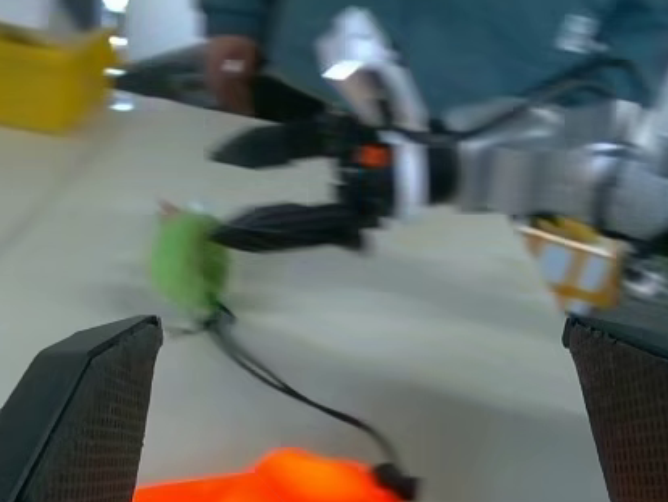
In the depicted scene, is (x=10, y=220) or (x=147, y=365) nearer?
(x=147, y=365)

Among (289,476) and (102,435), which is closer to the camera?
(102,435)

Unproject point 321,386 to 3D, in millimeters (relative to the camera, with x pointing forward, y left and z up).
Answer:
(334, 7, -72)

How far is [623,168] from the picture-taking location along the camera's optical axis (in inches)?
13.40

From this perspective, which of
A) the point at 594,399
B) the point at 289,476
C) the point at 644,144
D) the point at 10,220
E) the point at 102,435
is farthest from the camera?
the point at 10,220

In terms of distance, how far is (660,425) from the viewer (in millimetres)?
77

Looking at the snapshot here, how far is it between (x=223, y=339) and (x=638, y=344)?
0.291 m

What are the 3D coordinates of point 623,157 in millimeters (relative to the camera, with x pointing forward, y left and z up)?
(341, -150, 48)

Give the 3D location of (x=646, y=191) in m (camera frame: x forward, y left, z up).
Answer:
(0.341, -0.162, 0.031)

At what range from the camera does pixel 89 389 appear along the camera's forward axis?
72 mm

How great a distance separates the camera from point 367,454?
294 millimetres

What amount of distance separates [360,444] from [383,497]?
0.050 m

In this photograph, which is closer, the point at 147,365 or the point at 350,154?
the point at 147,365

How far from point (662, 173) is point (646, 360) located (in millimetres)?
295

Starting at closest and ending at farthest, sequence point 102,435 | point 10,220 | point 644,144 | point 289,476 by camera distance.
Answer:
1. point 102,435
2. point 289,476
3. point 644,144
4. point 10,220

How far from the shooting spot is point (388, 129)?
36.2cm

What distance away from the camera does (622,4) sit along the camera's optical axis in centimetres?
85.7

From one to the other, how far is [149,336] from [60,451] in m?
0.035

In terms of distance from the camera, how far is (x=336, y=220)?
362mm

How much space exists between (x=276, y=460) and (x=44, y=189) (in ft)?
1.099

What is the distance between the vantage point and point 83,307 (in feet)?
1.170

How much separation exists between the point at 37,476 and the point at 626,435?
73 mm

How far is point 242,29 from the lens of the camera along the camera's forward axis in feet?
2.848
